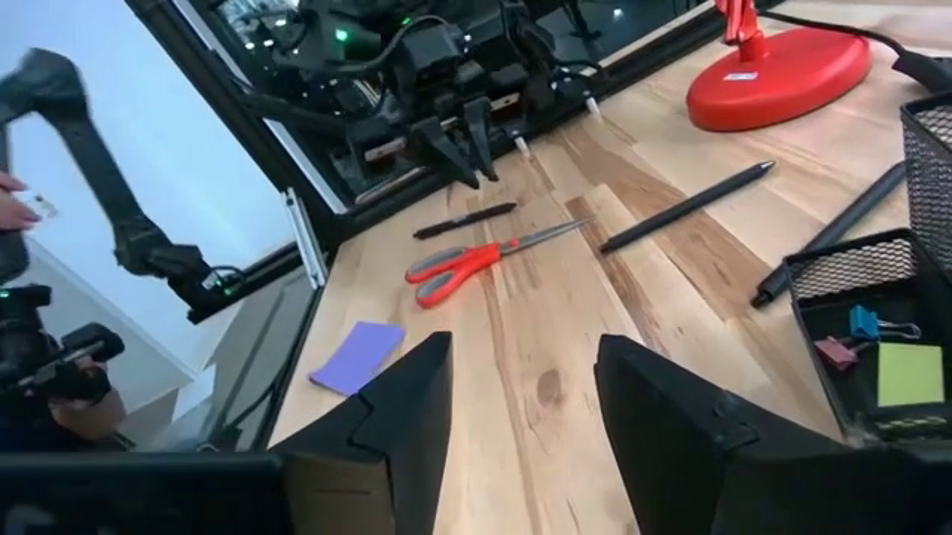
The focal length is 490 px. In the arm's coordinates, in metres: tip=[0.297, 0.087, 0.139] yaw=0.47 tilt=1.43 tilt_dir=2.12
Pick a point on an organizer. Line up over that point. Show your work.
Organizer: pixel (927, 113)
Where the gripper would land: below the image
Gap right in the image ≈ 0.155 m
Gap up in the image ≈ 0.107 m
Image right, in the arm's axes = (cos(yaw), sin(yaw)) = (cos(0.47), sin(0.47)) = (0.892, 0.453)
Image up, in the arm's axes = (-sin(yaw), cos(yaw)) = (-0.453, 0.892)
Move = gap right × image right + gap up × image up = 0.155 × (0.892, 0.453) + 0.107 × (-0.453, 0.892) = (0.090, 0.166) m
Goal = tip + move = (0.297, 0.087) + (0.090, 0.166) = (0.387, 0.253) m
Length of the move = √(0.090² + 0.166²) = 0.189 m
Lined up before moving (within 0.02 m)? 0.189 ≥ 0.02, so no
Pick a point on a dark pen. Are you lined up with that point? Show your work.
Dark pen: pixel (507, 207)
Where the gripper would land: below the image
Gap right in the image ≈ -0.055 m
Gap up in the image ≈ 0.409 m
Image right, in the arm's axes = (cos(yaw), sin(yaw)) = (cos(0.47), sin(0.47)) = (0.892, 0.453)
Image up, in the arm's axes = (-sin(yaw), cos(yaw)) = (-0.453, 0.892)
Move = gap right × image right + gap up × image up = -0.055 × (0.892, 0.453) + 0.409 × (-0.453, 0.892) = (-0.234, 0.340) m
Goal = tip + move = (0.297, 0.087) + (-0.234, 0.340) = (0.063, 0.427) m
Length of the move = √((-0.234)² + 0.340²) = 0.413 m
Lined up (within 0.02 m)? 0.413 ≥ 0.02, so no
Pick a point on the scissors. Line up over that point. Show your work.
Scissors: pixel (457, 262)
Where the gripper would land: below the image
Gap right in the image ≈ -0.111 m
Gap up in the image ≈ 0.329 m
Image right, in the arm's axes = (cos(yaw), sin(yaw)) = (cos(0.47), sin(0.47)) = (0.892, 0.453)
Image up, in the arm's axes = (-sin(yaw), cos(yaw)) = (-0.453, 0.892)
Move = gap right × image right + gap up × image up = -0.111 × (0.892, 0.453) + 0.329 × (-0.453, 0.892) = (-0.248, 0.243) m
Goal = tip + move = (0.297, 0.087) + (-0.248, 0.243) = (0.049, 0.330) m
Length of the move = √((-0.248)² + 0.243²) = 0.347 m
Lined up before moving (within 0.02 m)? 0.347 ≥ 0.02, so no
